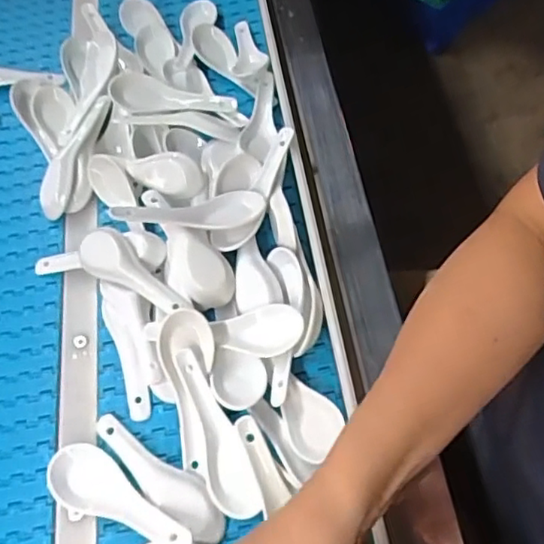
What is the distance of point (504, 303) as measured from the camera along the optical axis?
0.341 m

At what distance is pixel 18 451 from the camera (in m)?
0.484

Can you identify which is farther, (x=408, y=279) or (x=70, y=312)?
(x=408, y=279)

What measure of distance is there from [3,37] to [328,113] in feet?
1.369

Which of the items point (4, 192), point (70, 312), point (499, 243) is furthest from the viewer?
point (4, 192)

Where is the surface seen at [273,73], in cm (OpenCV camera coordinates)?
(0.2, -20.5, 59.4)

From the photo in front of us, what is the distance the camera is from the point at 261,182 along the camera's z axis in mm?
521

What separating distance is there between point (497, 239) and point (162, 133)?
339mm

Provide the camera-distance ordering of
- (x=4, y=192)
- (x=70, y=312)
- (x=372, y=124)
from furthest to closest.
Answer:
(x=372, y=124)
(x=4, y=192)
(x=70, y=312)

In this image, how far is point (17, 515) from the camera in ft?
1.522

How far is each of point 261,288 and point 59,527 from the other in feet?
0.719

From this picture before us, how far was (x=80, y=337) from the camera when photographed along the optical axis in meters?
0.516

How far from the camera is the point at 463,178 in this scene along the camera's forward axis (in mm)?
1524

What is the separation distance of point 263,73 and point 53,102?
218 millimetres

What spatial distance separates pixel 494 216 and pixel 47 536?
1.259 feet

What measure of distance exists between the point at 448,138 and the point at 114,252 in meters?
1.255

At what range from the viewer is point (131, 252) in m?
0.506

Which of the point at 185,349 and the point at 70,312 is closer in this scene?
the point at 185,349

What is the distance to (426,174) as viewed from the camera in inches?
59.98

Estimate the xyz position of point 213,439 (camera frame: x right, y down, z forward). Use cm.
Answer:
(-4.2, 12.2, 45.8)

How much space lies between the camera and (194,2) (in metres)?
0.666

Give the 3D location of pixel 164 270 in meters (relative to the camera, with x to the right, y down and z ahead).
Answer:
(-0.088, -0.002, 0.504)

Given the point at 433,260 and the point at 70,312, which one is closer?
the point at 70,312
